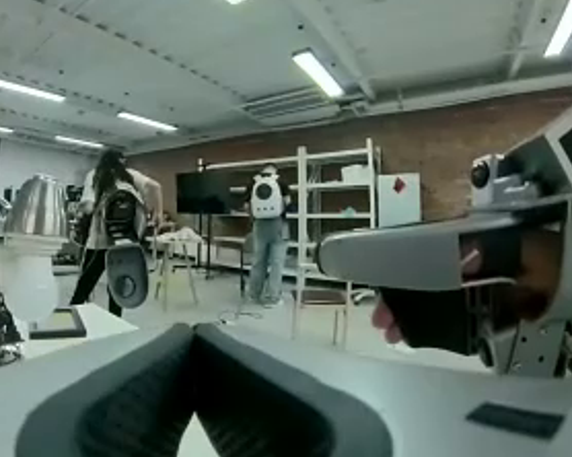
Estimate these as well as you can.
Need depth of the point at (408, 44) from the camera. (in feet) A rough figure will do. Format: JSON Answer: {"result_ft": 11}
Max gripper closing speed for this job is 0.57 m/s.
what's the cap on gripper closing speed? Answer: 0.57 m/s
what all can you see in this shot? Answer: Two people wearing backpacks, a white shelving unit, a dark screen, a stool, a shiny silver cup-like object on a white stand, and gripper parts in the foreground.
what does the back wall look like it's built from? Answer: Reddish-brown brick
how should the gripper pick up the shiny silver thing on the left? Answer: Close gently around its sides and keep it upright, since the smooth tapered surface could slip.
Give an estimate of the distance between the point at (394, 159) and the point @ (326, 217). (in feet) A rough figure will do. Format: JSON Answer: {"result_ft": 4}
